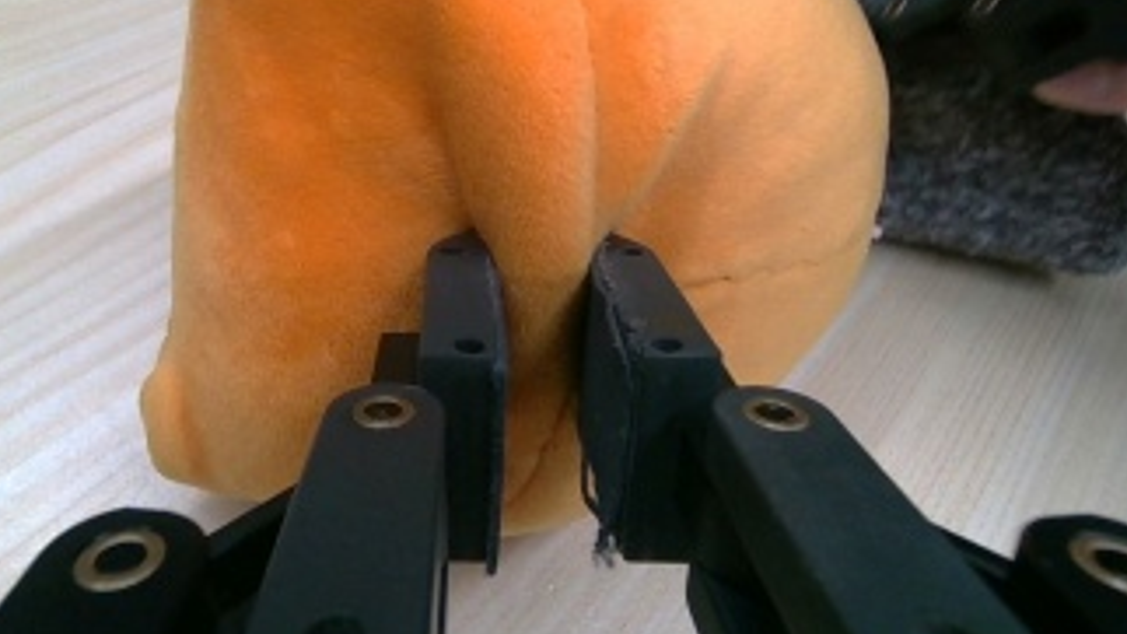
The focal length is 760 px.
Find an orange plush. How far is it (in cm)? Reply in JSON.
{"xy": [516, 103], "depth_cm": 8.6}
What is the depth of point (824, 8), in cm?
10.1
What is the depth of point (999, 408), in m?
0.189
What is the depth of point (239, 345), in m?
0.105
